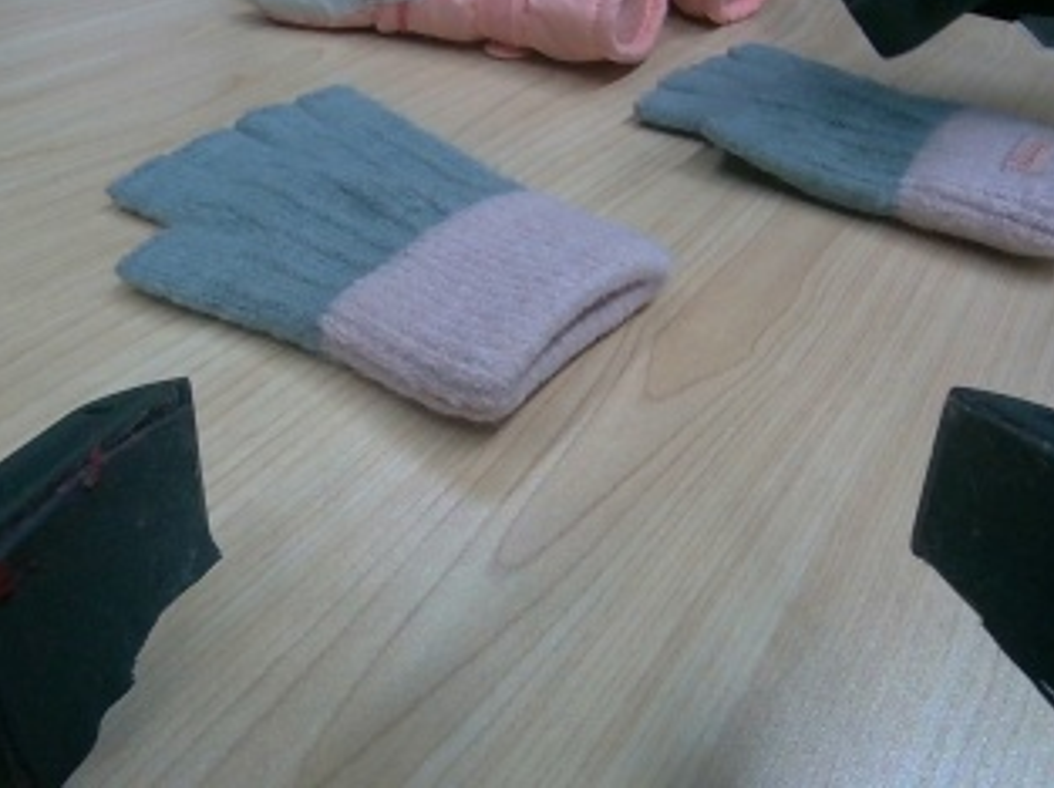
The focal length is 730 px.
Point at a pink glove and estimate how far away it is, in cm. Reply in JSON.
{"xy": [584, 21], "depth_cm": 28.6}
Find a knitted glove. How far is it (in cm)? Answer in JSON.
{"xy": [934, 163], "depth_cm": 23.7}
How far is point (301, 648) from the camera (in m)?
0.127
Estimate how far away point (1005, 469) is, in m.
0.076
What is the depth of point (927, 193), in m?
0.231
